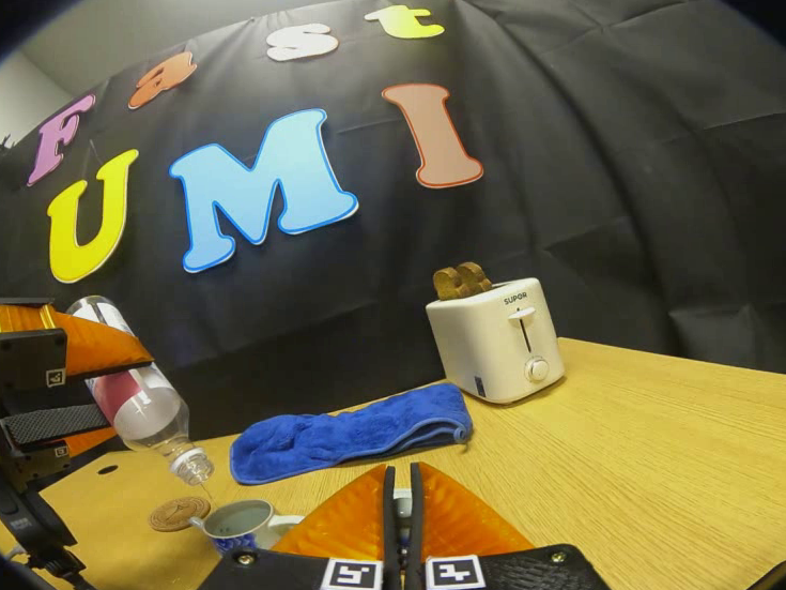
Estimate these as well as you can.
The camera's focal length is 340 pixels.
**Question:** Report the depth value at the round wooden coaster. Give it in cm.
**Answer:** 28.1 cm

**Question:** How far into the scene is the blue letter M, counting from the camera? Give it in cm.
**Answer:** 64.6 cm

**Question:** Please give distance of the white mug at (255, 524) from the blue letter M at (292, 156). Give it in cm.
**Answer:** 73.8 cm

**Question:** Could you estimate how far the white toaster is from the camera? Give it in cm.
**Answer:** 42.0 cm

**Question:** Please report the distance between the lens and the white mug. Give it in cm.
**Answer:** 19.1 cm

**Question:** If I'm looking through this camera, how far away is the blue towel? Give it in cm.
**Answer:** 43.6 cm

